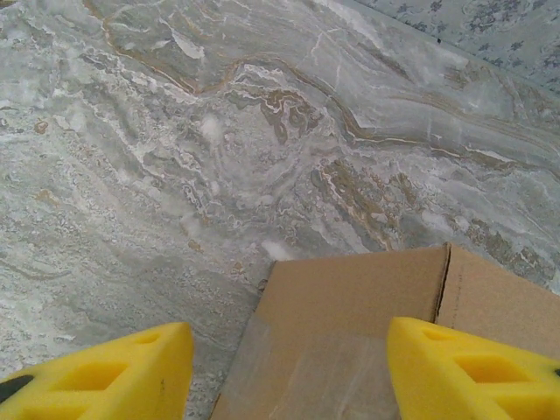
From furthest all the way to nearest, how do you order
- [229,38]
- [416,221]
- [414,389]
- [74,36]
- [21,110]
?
[416,221] → [229,38] → [74,36] → [21,110] → [414,389]

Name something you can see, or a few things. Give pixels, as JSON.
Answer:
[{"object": "box", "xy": [350, 306]}]

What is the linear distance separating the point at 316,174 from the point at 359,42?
14.9 centimetres

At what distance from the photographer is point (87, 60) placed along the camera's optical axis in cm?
24.2

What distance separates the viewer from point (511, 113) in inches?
15.24

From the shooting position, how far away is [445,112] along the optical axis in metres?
0.35

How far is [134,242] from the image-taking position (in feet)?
0.75

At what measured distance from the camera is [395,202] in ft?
1.01

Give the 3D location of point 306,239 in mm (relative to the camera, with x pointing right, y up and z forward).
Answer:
(18, -23, 271)

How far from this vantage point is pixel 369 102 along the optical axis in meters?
0.32

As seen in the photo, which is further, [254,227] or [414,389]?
[254,227]

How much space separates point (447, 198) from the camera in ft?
1.08

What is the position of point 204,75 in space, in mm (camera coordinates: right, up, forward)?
(-63, 106, 270)

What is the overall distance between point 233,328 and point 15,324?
129 mm

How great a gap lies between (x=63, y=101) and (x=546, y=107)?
1.656ft

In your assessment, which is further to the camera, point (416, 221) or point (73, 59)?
point (416, 221)

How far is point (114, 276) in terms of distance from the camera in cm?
22.0

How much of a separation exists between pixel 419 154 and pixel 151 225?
24.8 cm
